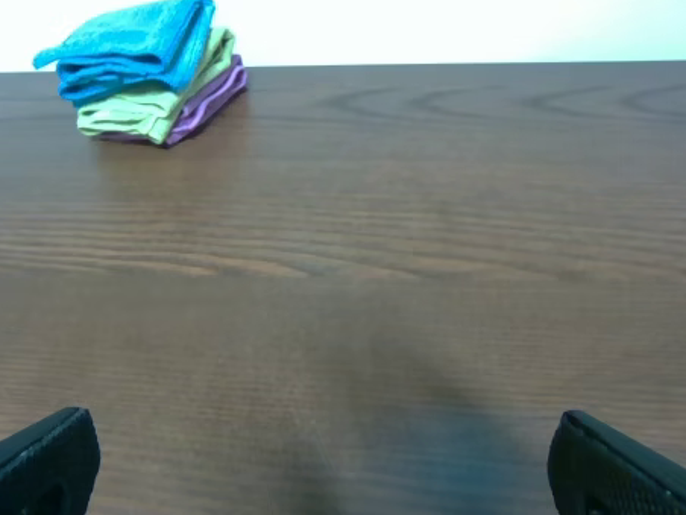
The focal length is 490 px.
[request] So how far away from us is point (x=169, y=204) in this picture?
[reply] 38.8cm.
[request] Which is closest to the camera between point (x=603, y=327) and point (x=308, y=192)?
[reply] Point (x=603, y=327).
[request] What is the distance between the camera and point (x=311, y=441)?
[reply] 24.1cm.
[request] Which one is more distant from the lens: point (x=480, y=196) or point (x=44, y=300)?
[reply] Point (x=480, y=196).
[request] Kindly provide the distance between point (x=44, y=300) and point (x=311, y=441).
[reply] 20.4cm.
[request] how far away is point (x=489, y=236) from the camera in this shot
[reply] 35.4cm.
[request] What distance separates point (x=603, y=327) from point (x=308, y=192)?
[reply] 22.6cm.
